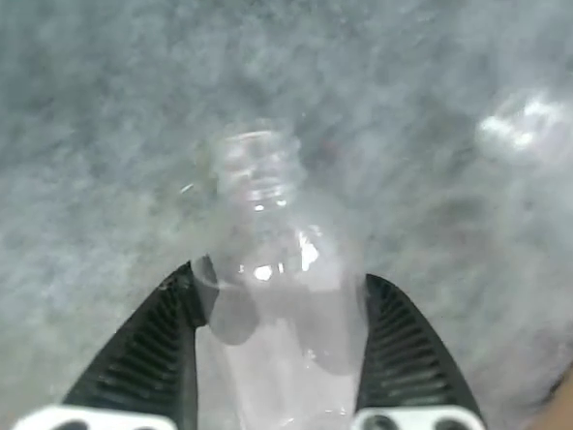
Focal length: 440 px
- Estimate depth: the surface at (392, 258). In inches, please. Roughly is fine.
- 5 in
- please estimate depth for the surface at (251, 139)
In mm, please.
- 117 mm
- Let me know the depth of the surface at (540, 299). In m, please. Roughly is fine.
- 0.14 m
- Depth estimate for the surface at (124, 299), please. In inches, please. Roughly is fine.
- 6 in
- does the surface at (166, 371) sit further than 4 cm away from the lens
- Yes
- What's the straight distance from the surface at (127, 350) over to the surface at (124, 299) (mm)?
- 52 mm
